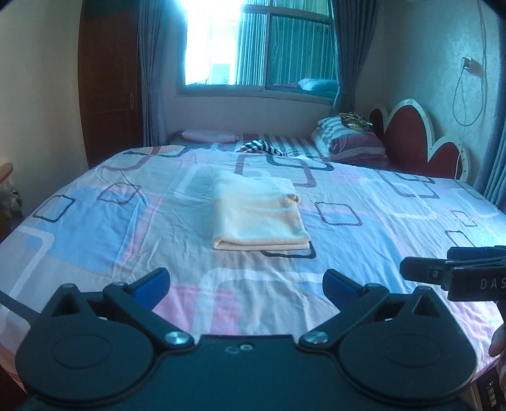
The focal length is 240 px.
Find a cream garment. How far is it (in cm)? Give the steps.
Position in the image: (258, 212)
Edges: (212, 210), (298, 209)
Size in the image = √((298 - 212)² + (210 - 209)²) = 86 px
Actual size ≈ 17.7 cm
Depth = focal length · actual size / size in the image = 240 · 17.7 / 86 = 49.4 cm
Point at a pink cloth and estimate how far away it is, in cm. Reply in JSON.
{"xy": [210, 135], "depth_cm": 198.5}
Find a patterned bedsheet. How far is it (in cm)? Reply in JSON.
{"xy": [126, 228], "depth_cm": 43.2}
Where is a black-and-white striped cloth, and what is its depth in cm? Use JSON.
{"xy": [262, 148], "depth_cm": 129.9}
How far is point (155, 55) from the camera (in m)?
1.67
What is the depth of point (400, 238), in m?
0.47
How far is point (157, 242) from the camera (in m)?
0.41
